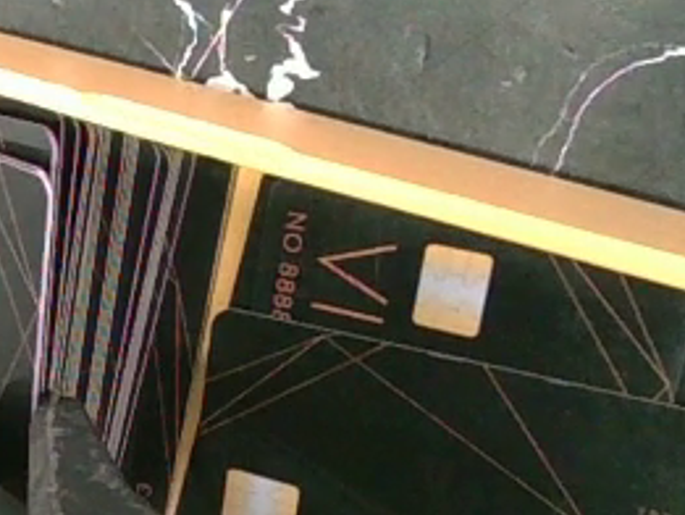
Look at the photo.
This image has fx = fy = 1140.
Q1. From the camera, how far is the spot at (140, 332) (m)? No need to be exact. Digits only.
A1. 0.16

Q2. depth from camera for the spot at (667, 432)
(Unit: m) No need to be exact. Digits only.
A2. 0.15

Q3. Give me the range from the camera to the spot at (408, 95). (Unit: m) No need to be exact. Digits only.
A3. 0.16

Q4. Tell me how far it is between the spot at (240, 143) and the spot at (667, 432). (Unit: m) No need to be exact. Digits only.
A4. 0.06

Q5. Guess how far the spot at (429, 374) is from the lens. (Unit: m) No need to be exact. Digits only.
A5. 0.16

